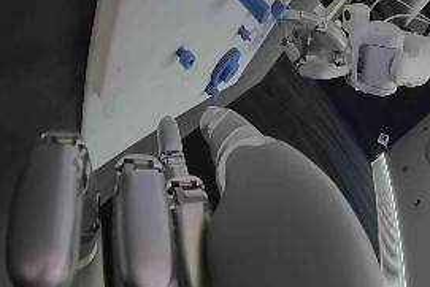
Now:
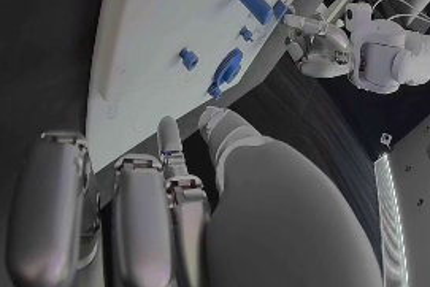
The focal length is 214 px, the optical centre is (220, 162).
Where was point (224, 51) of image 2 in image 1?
[222, 50]
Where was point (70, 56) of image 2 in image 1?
[66, 54]
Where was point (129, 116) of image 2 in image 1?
[125, 115]
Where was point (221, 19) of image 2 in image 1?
[219, 18]
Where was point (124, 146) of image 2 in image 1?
[121, 145]
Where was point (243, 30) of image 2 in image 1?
[241, 29]
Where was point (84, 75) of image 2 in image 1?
[80, 73]
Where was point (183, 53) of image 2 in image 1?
[180, 51]
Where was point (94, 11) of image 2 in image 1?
[90, 9]
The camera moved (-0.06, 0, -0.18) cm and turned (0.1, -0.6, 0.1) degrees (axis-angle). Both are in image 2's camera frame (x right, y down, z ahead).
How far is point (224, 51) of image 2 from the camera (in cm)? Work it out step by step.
In image 1: (222, 50)
Lens distortion: too large to triangulate
Estimated depth ≈ 29.2 cm
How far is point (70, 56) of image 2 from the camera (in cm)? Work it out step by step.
In image 1: (66, 54)
Lens distortion: too large to triangulate
Estimated depth ≈ 10.8 cm
